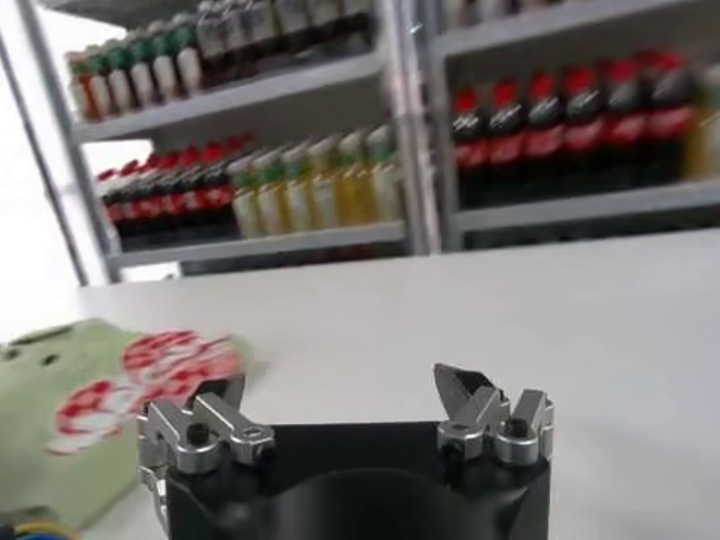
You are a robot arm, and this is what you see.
Operator: Estimate the depth separation of point column 163, row 185 relative to point column 499, row 90. (in cm)
Robot: 23.1 cm
Operator: Roughly how far is point column 635, row 25 from point column 654, row 157 in the actual scene (cm)?
Robot: 40.4 cm
Operator: What's the camera's distance to point column 437, row 82 (cm)?
Robot: 98.6 cm
Operator: Estimate the distance between the camera and point column 635, row 25. (in cm)
Robot: 114.6 cm
Operator: How far is point column 654, row 157 from where the picture was taken (cm)?
Robot: 94.8 cm
Operator: How much farther from the camera is point column 34, row 194 than point column 112, row 191 (cm)?
Robot: 88.4 cm
